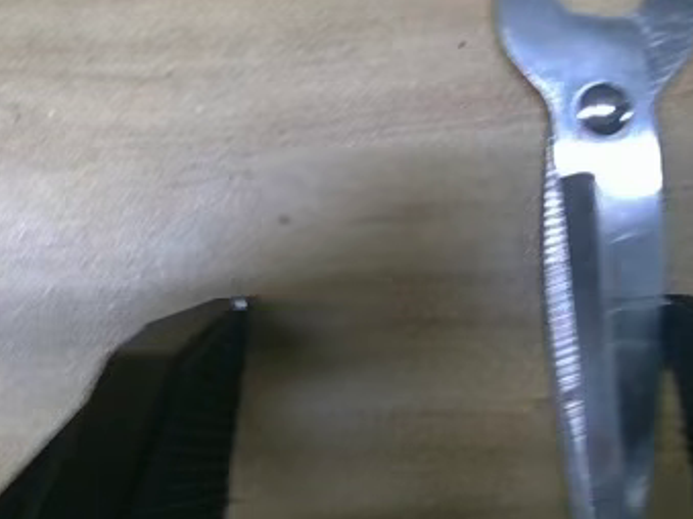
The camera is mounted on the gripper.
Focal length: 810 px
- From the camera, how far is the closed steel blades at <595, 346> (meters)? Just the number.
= 0.099
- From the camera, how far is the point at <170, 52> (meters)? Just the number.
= 0.104
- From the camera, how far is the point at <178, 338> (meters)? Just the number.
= 0.092
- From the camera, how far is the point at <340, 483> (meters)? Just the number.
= 0.106
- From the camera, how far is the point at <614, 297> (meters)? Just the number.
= 0.099
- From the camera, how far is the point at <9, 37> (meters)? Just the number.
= 0.106
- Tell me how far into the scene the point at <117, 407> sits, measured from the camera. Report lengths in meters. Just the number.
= 0.075
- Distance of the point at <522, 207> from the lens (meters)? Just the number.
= 0.103
